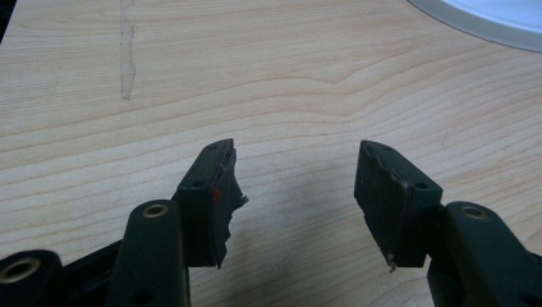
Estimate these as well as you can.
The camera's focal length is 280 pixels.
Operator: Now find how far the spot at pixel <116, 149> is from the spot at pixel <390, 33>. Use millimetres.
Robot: Around 187 mm.
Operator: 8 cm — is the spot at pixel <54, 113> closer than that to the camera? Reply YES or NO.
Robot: NO
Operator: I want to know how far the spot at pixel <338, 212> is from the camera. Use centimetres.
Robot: 12.4 cm or so.
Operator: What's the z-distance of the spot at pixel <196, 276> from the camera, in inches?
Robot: 4.4 in or so.
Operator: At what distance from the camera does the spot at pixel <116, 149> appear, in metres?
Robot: Roughly 0.142 m.
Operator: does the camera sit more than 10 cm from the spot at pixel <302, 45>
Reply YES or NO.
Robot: YES
